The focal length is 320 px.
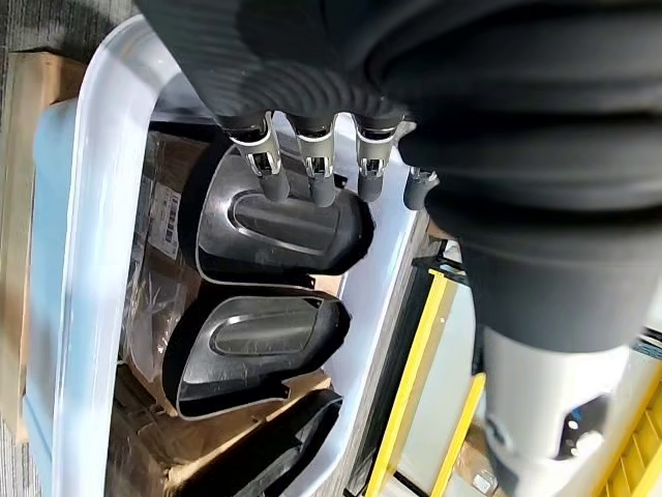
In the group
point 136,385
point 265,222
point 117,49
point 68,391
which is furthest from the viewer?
point 136,385

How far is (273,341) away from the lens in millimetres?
396

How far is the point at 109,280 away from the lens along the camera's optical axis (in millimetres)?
164

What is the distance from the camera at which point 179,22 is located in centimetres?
6.4

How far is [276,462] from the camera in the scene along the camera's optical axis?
15.17 inches

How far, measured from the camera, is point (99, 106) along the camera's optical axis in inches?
5.72

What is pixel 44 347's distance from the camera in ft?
1.080

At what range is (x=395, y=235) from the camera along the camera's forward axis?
0.464 metres

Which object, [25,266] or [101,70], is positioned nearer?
[101,70]

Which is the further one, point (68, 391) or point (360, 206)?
point (360, 206)

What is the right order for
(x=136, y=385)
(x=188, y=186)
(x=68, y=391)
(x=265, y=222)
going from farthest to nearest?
(x=136, y=385), (x=265, y=222), (x=188, y=186), (x=68, y=391)

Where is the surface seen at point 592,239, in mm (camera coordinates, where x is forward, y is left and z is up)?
(48, -37, 4)

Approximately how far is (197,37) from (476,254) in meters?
0.071

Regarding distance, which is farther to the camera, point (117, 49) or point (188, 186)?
point (188, 186)

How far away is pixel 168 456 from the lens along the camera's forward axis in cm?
32.4

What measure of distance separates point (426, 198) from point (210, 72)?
0.196ft

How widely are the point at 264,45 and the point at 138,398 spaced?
1.356 ft

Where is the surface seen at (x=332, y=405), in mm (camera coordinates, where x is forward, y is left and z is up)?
(489, 8, -208)

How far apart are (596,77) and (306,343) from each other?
0.433 m

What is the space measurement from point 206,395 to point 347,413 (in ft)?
0.834

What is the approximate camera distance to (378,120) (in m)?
0.118

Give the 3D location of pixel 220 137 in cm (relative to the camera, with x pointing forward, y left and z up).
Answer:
(25.0, 9.0, 10.0)

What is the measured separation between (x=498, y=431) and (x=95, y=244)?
18.1 centimetres
